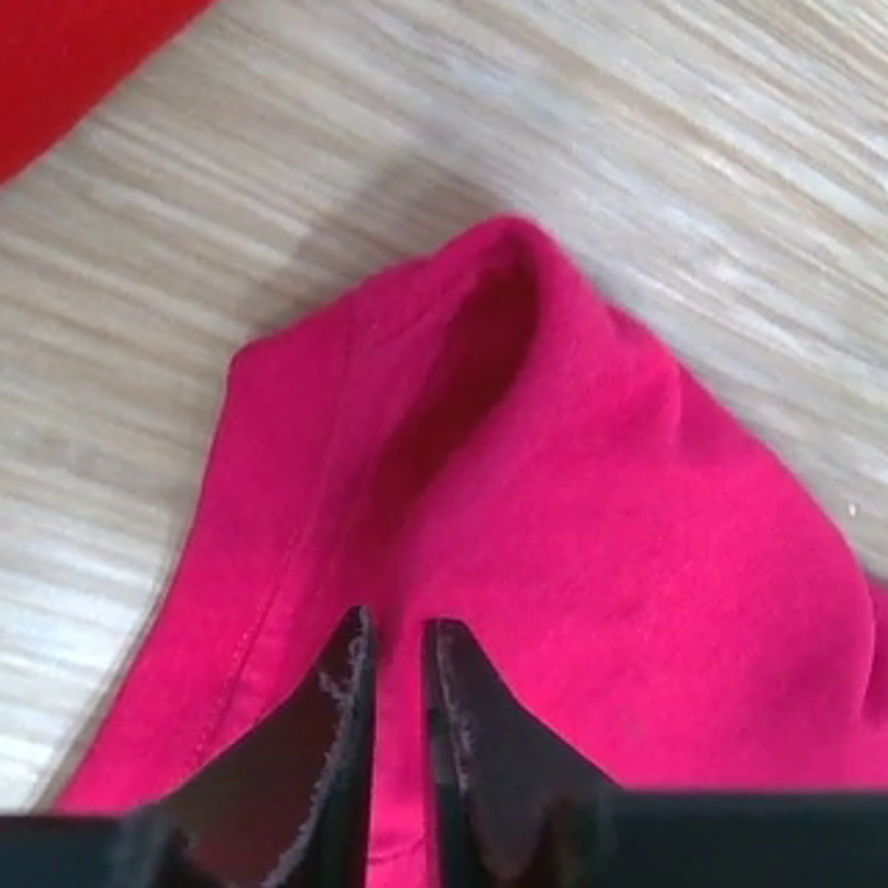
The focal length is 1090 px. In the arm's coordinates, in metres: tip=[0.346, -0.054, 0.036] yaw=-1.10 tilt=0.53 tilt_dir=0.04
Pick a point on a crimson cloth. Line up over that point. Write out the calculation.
Crimson cloth: at (471, 446)
Going straight down, the gripper lands at: (379, 582)
Error right in the picture ≈ 0.013 m
Error up in the picture ≈ 0.020 m
Picture right, in the arm's axes = (cos(yaw), sin(yaw)) = (cos(-1.10), sin(-1.10)) = (0.454, -0.891)
Picture up, in the arm's axes = (-sin(yaw), cos(yaw)) = (0.891, 0.454)
Move = error right * picture right + error up * picture up = 0.013 * (0.454, -0.891) + 0.020 * (0.891, 0.454) = (0.024, -0.003) m
Target = tip + move = (0.346, -0.054) + (0.024, -0.003) = (0.370, -0.057) m
Distance to move = sqrt(0.024^2 + (-0.003)^2) = 0.024 m
Lined up already (within 0.02 m)? 0.024 >= 0.02, so no
